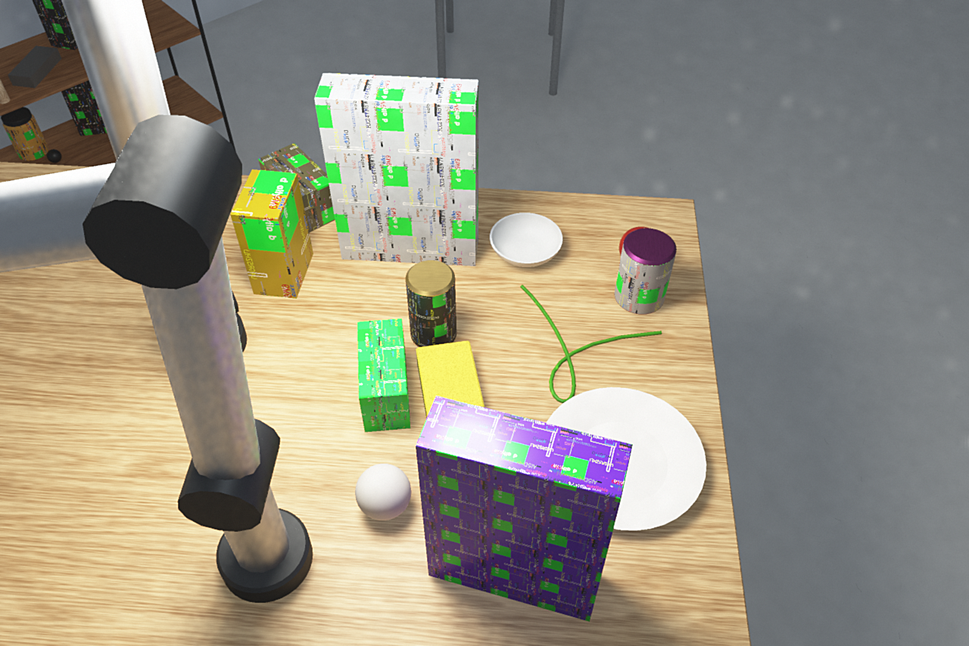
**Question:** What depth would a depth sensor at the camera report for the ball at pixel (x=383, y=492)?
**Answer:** About 0.99 m

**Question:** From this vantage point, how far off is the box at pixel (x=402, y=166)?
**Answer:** About 1.17 m

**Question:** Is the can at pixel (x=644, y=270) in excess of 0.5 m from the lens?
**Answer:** Yes

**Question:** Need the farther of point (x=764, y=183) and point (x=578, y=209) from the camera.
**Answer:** Point (x=764, y=183)

